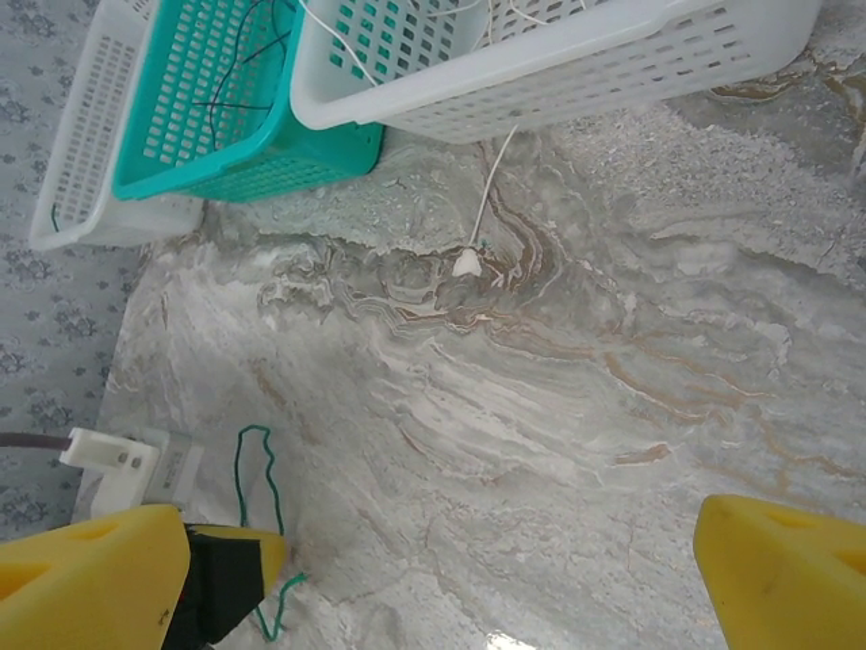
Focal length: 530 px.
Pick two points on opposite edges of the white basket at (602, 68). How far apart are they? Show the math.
Physical size ≈ 23.5 cm
Edges: (294, 71), (774, 71)
Size in pixels = 774 - 294 = 480 px
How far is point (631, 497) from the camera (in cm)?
23.2
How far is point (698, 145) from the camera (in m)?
0.248
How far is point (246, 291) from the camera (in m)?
0.477
